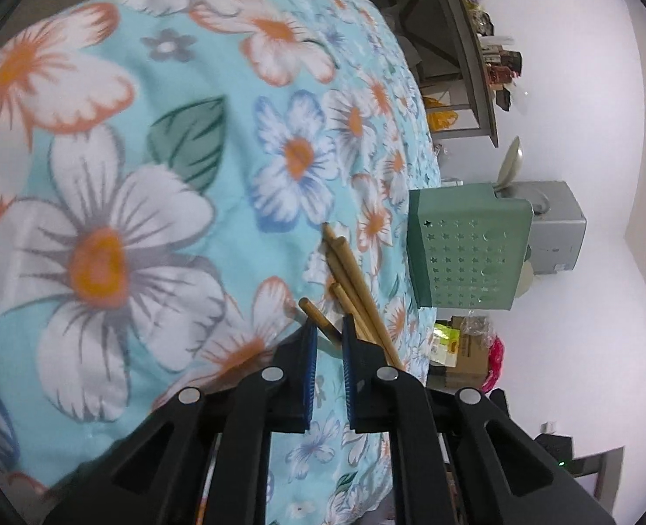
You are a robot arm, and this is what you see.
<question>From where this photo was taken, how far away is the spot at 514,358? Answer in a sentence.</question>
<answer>The spot at 514,358 appears at a camera distance of 160.5 cm.</answer>
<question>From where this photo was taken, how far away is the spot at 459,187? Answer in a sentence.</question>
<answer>The spot at 459,187 appears at a camera distance of 25.3 cm.</answer>
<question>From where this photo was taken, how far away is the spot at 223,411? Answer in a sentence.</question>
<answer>The spot at 223,411 appears at a camera distance of 6.3 cm.</answer>
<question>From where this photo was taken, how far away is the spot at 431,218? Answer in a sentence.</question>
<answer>The spot at 431,218 appears at a camera distance of 25.1 cm.</answer>
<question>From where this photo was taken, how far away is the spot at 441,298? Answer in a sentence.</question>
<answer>The spot at 441,298 appears at a camera distance of 34.3 cm.</answer>
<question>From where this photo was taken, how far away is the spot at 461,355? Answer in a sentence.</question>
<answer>The spot at 461,355 appears at a camera distance of 152.9 cm.</answer>
